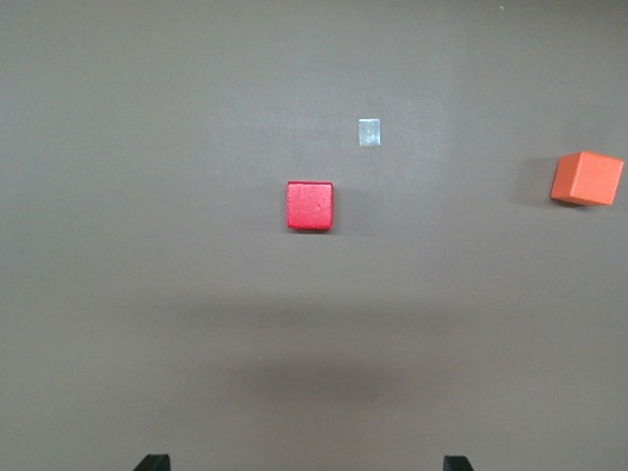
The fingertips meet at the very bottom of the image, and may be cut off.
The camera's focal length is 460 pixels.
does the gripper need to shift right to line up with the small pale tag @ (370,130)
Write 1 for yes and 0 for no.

1

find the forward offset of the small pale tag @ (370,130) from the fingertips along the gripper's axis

That'd be 38 centimeters.

